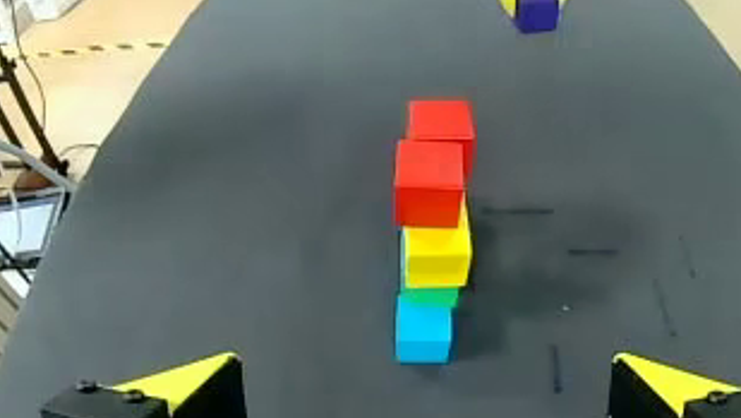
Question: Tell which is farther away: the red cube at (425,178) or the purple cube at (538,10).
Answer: The purple cube.

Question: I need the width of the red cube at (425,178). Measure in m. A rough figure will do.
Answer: Approximately 0.03m.

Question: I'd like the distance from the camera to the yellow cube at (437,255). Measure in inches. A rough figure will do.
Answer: Approximately 9in.

